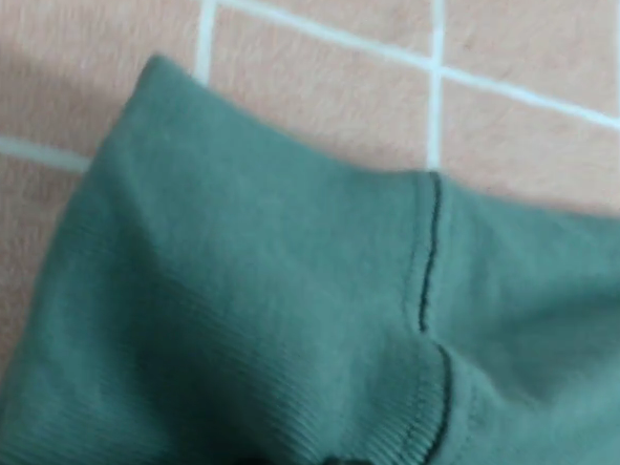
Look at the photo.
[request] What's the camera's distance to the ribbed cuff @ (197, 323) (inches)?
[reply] 4.8 inches.
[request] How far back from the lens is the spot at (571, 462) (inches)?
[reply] 6.2 inches.
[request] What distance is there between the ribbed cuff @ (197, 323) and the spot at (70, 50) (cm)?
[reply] 6.1 centimeters.
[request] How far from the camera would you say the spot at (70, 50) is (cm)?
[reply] 15.8 centimeters.
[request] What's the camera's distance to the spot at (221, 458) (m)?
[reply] 0.117 meters.
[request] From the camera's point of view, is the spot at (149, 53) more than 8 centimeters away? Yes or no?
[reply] Yes.
